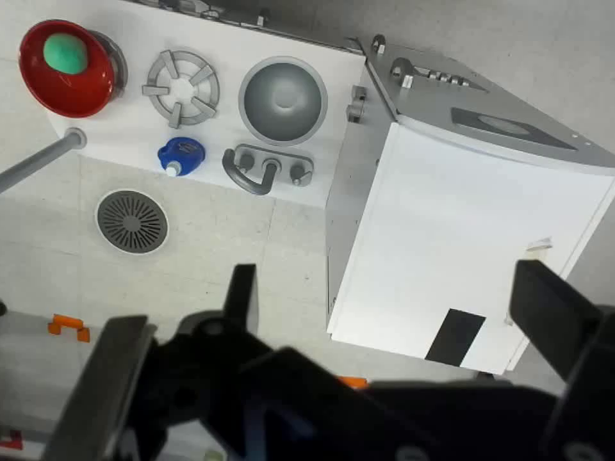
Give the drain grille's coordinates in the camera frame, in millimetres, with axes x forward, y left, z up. (1498, 536, 19)
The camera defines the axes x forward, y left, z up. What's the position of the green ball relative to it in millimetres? (761, 383, 298)
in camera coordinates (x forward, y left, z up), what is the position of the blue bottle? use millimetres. (820, 209, 131)
